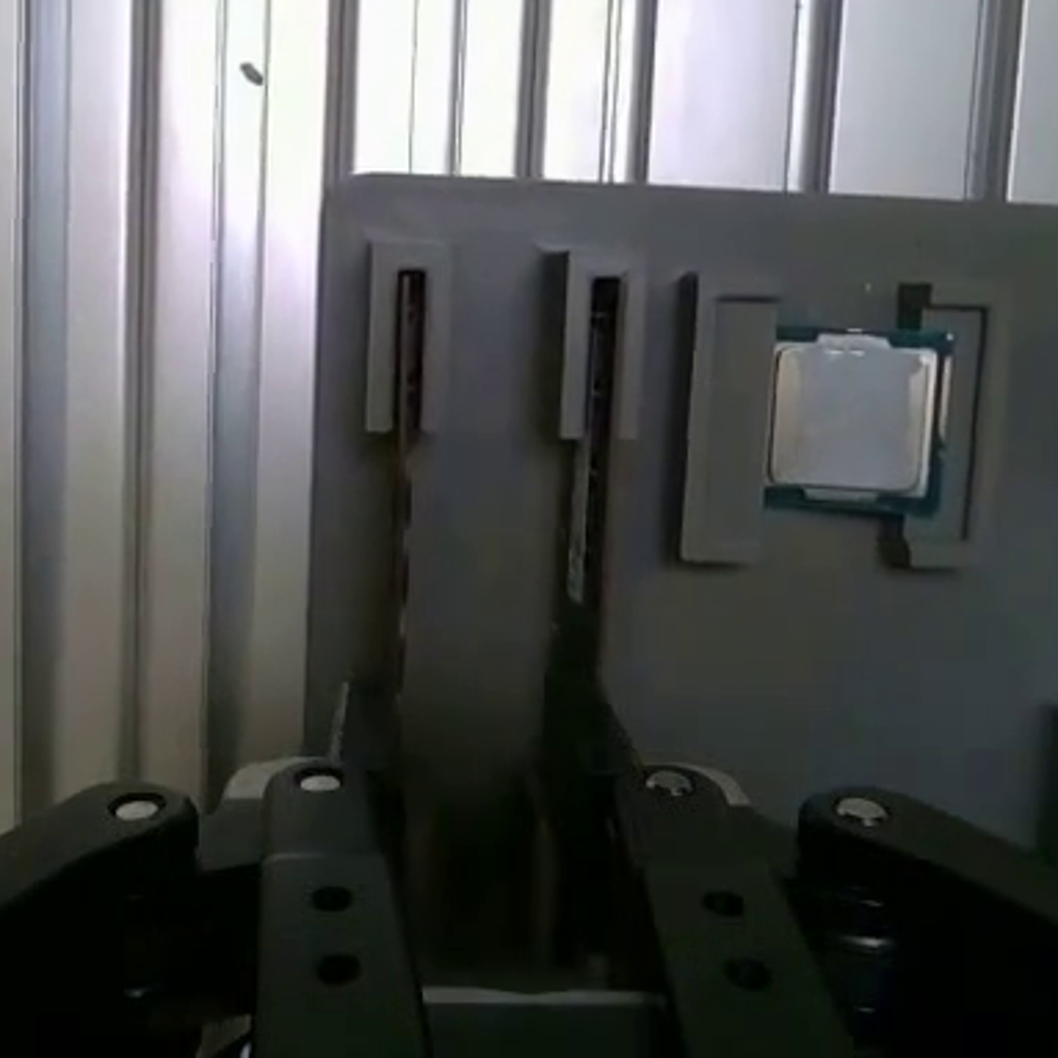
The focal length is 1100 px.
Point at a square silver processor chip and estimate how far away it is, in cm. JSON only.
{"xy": [860, 396], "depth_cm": 21.7}
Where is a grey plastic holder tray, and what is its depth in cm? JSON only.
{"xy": [791, 650], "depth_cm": 23.0}
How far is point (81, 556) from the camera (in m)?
0.231
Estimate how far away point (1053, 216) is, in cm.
22.4
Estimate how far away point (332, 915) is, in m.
0.089
